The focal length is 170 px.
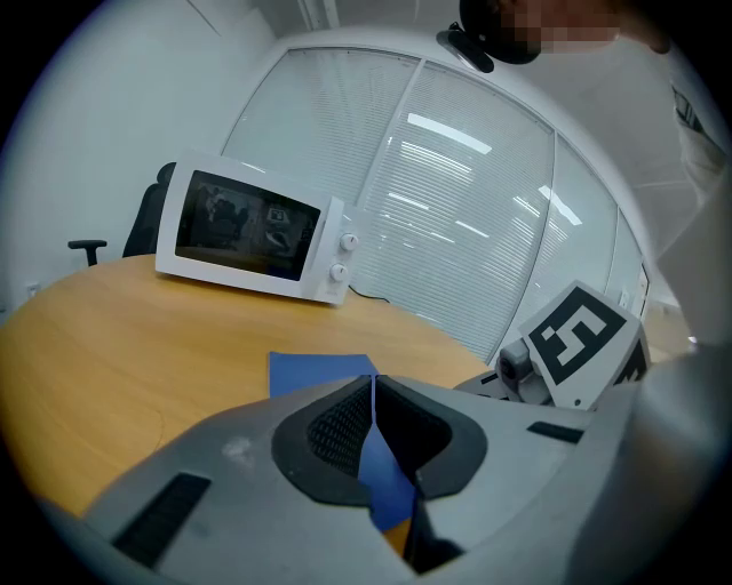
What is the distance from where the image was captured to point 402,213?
32.02 inches

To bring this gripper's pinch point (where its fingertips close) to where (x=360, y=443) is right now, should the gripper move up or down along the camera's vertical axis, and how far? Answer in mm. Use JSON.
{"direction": "down", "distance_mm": 38}

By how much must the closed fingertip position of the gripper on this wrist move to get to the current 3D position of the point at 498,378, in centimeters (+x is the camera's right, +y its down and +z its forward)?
(10.7, 2.4, 1.3)

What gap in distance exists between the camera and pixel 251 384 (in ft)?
0.48

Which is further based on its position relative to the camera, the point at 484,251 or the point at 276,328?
the point at 484,251

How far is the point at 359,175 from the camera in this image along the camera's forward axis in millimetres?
788

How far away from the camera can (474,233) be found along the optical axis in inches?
31.79

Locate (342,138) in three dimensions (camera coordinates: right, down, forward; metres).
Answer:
(-0.140, -0.832, 0.752)

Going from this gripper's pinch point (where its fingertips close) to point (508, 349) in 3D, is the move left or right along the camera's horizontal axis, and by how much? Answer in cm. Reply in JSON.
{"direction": "right", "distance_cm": 9.9}

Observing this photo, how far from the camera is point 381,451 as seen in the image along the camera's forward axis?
0.441ft

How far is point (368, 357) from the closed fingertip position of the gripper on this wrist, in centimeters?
18.1

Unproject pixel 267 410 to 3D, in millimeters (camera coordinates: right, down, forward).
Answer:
(-41, 49, 56)

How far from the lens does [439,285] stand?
2.840 ft

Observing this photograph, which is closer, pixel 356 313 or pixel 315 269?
pixel 315 269

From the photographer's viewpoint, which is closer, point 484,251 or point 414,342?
point 414,342

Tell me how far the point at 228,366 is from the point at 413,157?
1.07 metres

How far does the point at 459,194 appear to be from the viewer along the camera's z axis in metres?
0.78

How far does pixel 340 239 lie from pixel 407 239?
0.54m

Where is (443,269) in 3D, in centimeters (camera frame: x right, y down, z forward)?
(38.7, -11.8, 85.0)

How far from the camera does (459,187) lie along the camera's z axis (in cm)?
76.9

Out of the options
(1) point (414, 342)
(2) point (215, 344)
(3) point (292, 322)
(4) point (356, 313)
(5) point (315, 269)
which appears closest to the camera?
(2) point (215, 344)

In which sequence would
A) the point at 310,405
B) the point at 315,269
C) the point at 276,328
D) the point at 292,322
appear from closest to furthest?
the point at 310,405 → the point at 276,328 → the point at 292,322 → the point at 315,269

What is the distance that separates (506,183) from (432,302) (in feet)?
2.71

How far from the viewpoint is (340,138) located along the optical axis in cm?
75.2

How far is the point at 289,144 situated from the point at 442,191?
89.7 cm

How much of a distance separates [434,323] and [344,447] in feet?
3.02

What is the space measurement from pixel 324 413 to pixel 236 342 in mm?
204
